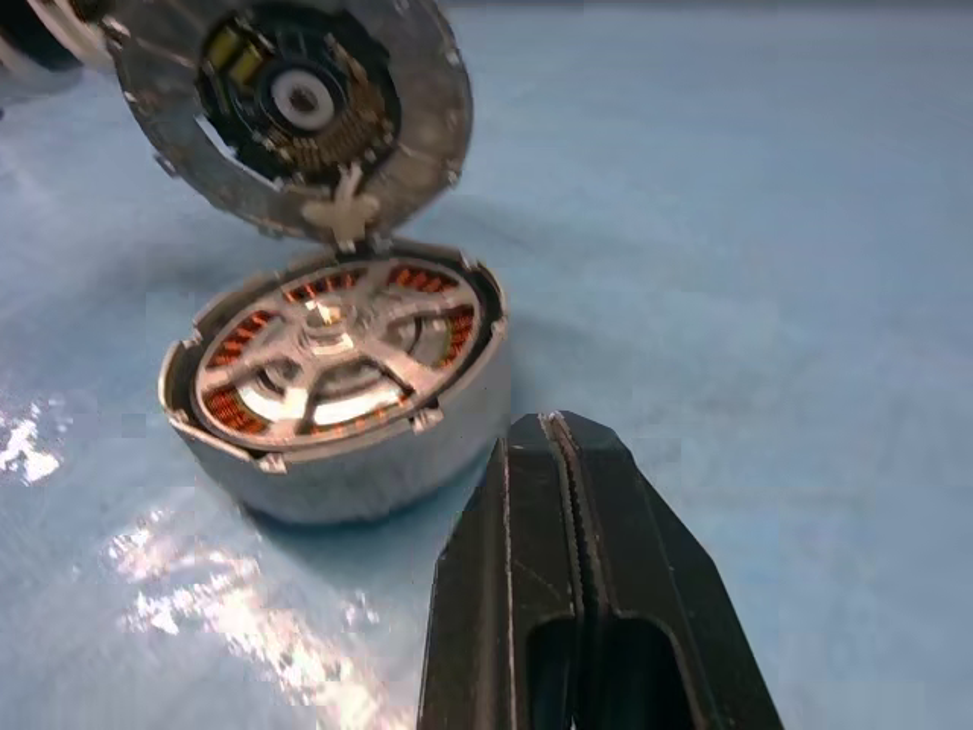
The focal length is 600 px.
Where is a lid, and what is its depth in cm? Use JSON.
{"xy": [315, 117], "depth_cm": 17.7}
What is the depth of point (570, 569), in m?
0.064
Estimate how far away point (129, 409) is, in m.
0.215
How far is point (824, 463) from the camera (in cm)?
16.5
